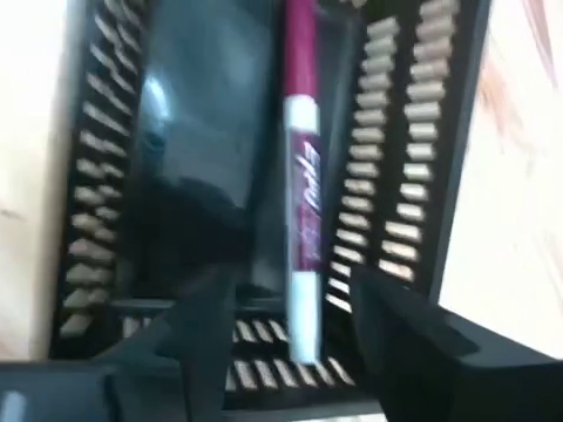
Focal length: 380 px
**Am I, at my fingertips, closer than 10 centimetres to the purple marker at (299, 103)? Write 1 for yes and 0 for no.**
1

